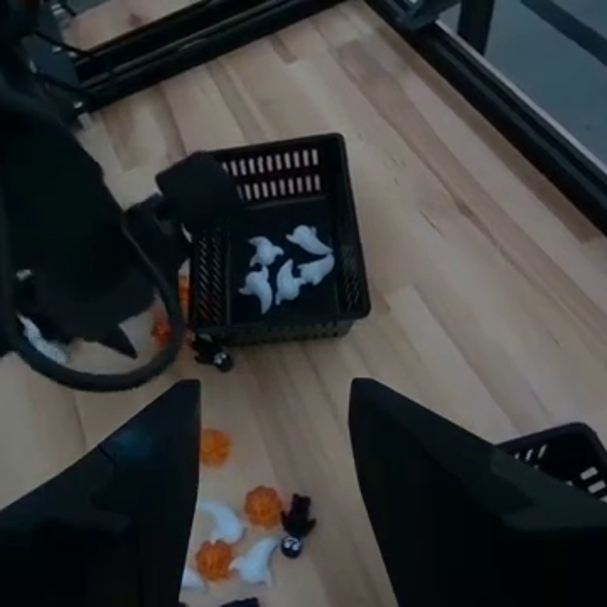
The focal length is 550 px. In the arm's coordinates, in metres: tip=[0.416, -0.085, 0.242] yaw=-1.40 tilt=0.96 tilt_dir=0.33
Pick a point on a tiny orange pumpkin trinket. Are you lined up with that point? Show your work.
Tiny orange pumpkin trinket: pixel (262, 498)
Spot straight below the gripper: (339, 569)
Error right in the image ≈ -0.042 m
Error up in the image ≈ 0.040 m
Image right, in the arm's axes = (cos(yaw), sin(yaw)) = (cos(-1.40), sin(-1.40)) = (0.170, -0.985)
Image up, in the arm's axes = (-sin(yaw), cos(yaw)) = (0.985, 0.170)
Move = error right × image right + error up × image up = -0.042 × (0.170, -0.985) + 0.040 × (0.985, 0.170) = (0.032, 0.048) m
Goal = tip + move = (0.416, -0.085) + (0.032, 0.048) = (0.448, -0.037) m
Distance to move = √(0.032² + 0.048²) = 0.058 m
Lined up (within 0.02 m)? 0.058 ≥ 0.02, so no
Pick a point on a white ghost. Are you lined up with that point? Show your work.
White ghost: pixel (250, 564)
Spot straight below the gripper: (339, 569)
Error right in the image ≈ -0.049 m
Error up in the image ≈ 0.002 m
Image right, in the arm's axes = (cos(yaw), sin(yaw)) = (cos(-1.40), sin(-1.40)) = (0.170, -0.985)
Image up, in the arm's axes = (-sin(yaw), cos(yaw)) = (0.985, 0.170)
Move = error right × image right + error up × image up = -0.049 × (0.170, -0.985) + 0.002 × (0.985, 0.170) = (-0.006, 0.049) m
Goal = tip + move = (0.416, -0.085) + (-0.006, 0.049) = (0.410, -0.036) m
Distance to move = √((-0.006)² + 0.049²) = 0.049 m
Lined up (within 0.02 m)? 0.049 ≥ 0.02, so no
